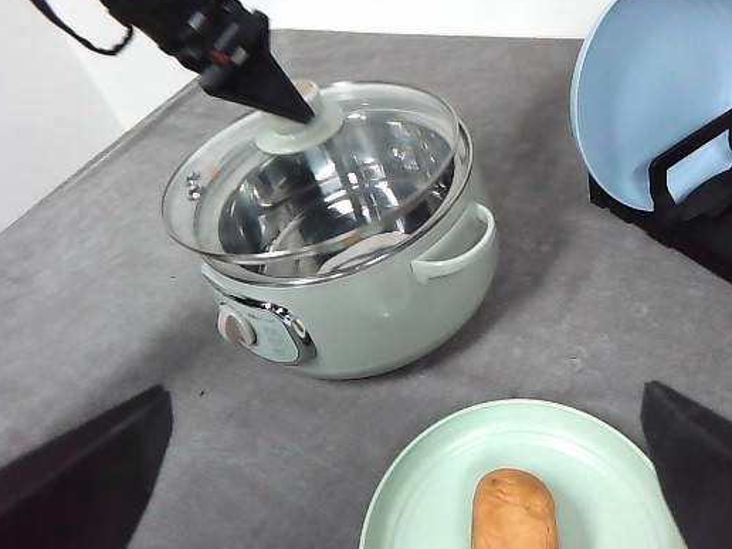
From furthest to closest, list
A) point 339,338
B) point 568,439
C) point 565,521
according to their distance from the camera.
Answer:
point 339,338, point 568,439, point 565,521

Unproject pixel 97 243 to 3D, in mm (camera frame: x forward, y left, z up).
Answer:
(812, 328, 39)

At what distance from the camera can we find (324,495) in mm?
484

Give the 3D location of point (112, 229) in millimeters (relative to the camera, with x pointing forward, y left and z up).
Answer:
(823, 314, 57)

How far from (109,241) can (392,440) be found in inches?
19.04

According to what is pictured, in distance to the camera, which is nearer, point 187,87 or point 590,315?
point 590,315

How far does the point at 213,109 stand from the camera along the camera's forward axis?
38.53 inches

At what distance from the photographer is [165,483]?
534 mm

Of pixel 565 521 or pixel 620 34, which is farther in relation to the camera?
pixel 620 34

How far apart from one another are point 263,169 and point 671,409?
0.483 meters

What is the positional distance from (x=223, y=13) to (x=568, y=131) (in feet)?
1.385

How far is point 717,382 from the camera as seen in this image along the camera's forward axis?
0.449 meters

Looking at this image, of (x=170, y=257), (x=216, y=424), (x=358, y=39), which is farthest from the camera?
(x=358, y=39)

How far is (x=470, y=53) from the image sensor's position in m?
0.877

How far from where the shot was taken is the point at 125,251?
0.782 metres

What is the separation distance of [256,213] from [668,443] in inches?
18.93

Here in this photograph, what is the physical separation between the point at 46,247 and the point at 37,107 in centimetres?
84.5

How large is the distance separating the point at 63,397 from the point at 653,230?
57.0 centimetres

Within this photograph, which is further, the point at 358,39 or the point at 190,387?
the point at 358,39

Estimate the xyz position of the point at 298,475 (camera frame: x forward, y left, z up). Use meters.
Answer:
(0.502, 0.051, -0.154)

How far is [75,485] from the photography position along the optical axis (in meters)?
0.087

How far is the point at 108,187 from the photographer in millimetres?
899

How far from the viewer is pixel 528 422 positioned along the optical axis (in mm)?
456
